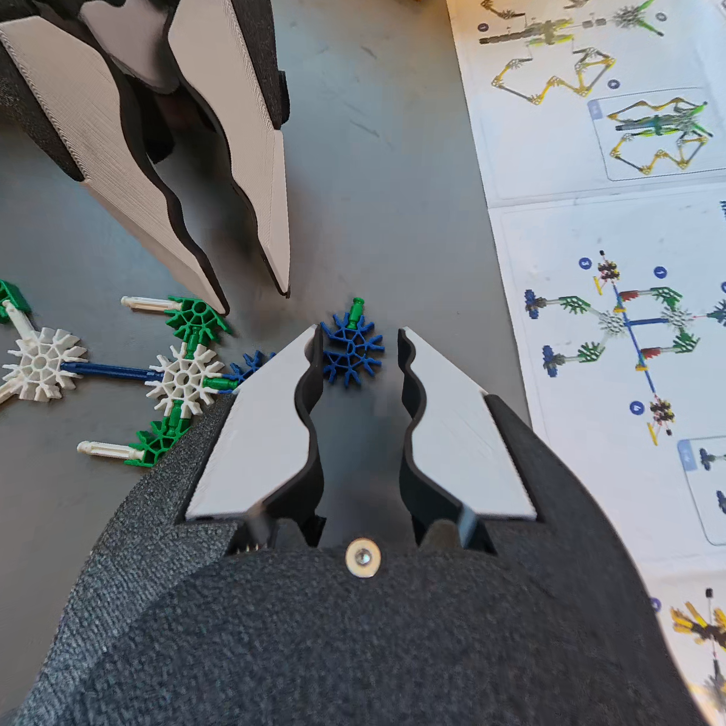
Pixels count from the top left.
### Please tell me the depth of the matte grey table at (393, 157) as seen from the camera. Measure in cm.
approximately 18.0 cm

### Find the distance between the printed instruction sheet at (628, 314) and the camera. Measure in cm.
approximately 15.7 cm

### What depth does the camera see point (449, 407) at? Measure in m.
approximately 0.090 m

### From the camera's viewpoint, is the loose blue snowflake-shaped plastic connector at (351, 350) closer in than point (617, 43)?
yes

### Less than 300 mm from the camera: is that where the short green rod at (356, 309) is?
yes

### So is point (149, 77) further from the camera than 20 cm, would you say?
no

